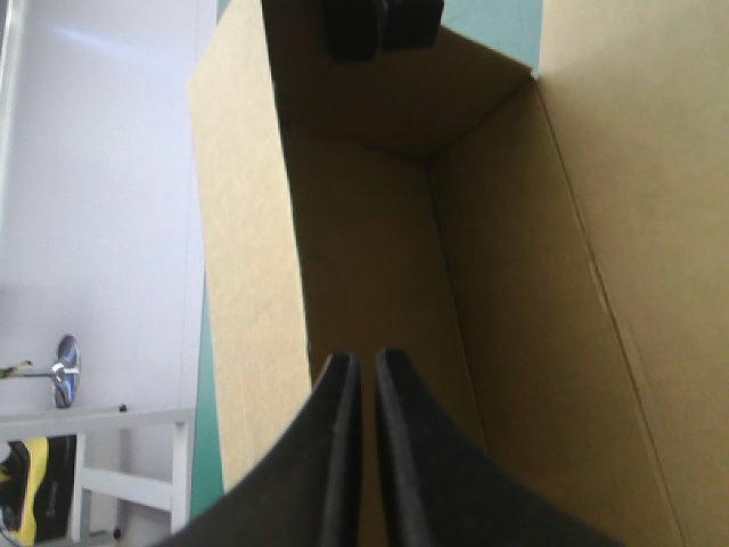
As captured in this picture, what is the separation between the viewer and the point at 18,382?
2401 millimetres

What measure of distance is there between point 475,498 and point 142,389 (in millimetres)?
2071

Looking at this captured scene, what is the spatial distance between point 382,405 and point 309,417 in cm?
1.4

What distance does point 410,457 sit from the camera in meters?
0.077

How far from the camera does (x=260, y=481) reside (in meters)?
0.072

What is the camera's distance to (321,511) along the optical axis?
65mm

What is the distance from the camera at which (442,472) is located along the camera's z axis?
73mm

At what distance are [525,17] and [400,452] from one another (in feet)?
1.244

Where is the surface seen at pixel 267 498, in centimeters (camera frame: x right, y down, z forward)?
(-1.1, 3.0, 6.8)

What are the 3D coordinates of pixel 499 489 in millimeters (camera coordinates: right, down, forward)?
(17, 30, 69)

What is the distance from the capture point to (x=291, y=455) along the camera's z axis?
0.079 meters

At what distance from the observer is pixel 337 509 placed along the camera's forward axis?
0.216 ft

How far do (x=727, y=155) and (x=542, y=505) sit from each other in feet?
0.559

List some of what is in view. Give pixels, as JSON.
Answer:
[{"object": "back wall", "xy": [366, 251]}]

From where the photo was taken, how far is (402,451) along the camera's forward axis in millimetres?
79
